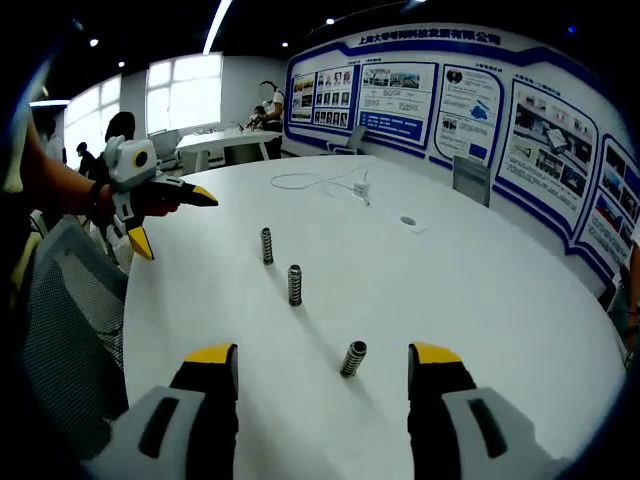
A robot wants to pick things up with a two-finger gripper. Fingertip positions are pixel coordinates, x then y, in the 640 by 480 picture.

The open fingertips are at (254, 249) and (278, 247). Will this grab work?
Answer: Yes

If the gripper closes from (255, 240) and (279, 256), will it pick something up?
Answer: Yes

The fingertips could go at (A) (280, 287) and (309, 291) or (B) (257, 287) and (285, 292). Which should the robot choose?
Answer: A

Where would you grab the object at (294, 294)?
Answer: [[279, 287], [310, 287]]

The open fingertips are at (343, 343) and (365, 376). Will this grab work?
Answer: Yes

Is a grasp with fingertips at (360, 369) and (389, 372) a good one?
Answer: No

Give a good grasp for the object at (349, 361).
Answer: [[333, 358], [370, 362]]

